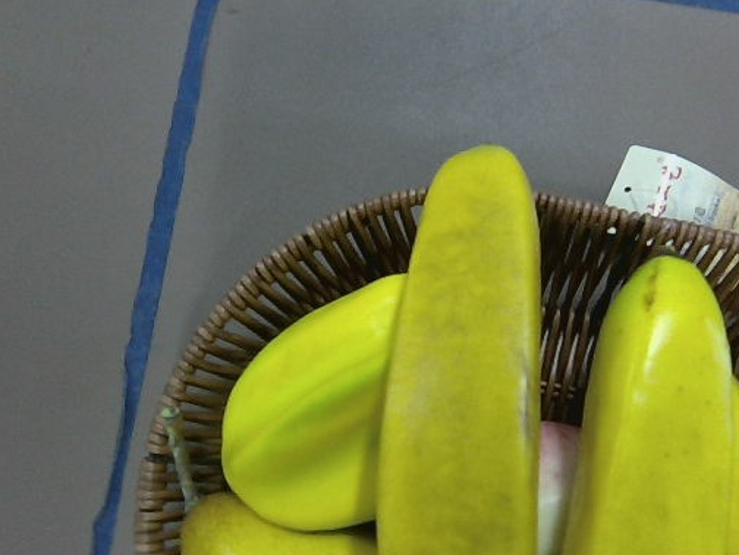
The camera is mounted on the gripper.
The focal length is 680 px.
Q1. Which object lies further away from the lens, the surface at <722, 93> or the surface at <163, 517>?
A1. The surface at <722, 93> lies farther out.

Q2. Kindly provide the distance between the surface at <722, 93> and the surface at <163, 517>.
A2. Approximately 27.6 cm.

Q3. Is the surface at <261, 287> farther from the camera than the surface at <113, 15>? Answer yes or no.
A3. No

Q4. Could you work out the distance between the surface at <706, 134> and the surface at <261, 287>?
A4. Estimated: 19.5 cm.

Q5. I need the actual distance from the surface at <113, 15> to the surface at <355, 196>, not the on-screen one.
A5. Roughly 13.0 cm in a straight line.

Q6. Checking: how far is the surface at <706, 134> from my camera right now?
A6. Around 27.9 cm.

